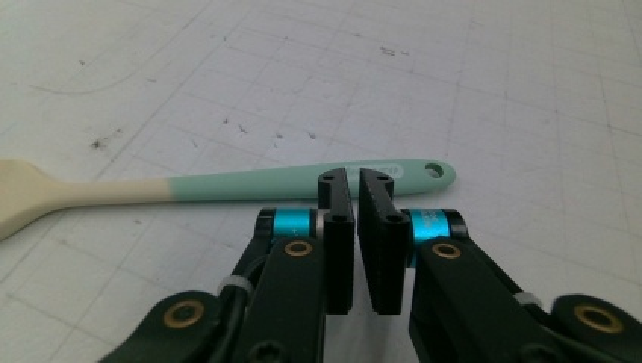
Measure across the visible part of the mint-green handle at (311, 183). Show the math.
Real size ≈ 1.1 cm
Opposite edges: (311, 165), (312, 197)
Apparent size = √((312 − 311)² + (197 − 165)²) = 32 px
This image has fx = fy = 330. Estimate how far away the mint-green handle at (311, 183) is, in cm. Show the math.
Distance from the camera = focal length × real size ÷ apparent size = 330 × 1.1 ÷ 32 = 11.3 cm
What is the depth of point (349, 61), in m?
0.171
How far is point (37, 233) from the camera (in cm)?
10.8
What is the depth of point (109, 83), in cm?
15.1
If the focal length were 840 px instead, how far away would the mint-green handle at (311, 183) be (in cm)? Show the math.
Distance from the camera = focal length × real size ÷ apparent size = 840 × 1.1 ÷ 32 = 28.9 cm
